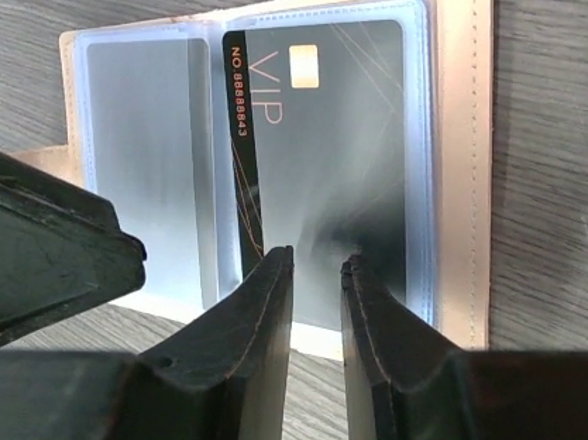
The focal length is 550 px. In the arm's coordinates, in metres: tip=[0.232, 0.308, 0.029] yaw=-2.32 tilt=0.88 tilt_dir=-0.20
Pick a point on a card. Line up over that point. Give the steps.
Card: pixel (325, 129)
Where the gripper would land: (323, 262)
Error right in the image ~ 0.003 m
Error up in the image ~ 0.037 m
Image right, in the arm's axes = (cos(yaw), sin(yaw)) = (cos(-2.32), sin(-2.32)) = (-0.681, -0.732)
Image up, in the arm's axes = (-sin(yaw), cos(yaw)) = (0.732, -0.681)
Move = error right * image right + error up * image up = 0.003 * (-0.681, -0.732) + 0.037 * (0.732, -0.681) = (0.025, -0.027) m
Target = tip + move = (0.232, 0.308) + (0.025, -0.027) = (0.257, 0.281) m
Distance to move = sqrt(0.025**2 + (-0.027)**2) = 0.037 m
Lined up to begin with (within 0.02 m)? 0.037 >= 0.02, so no
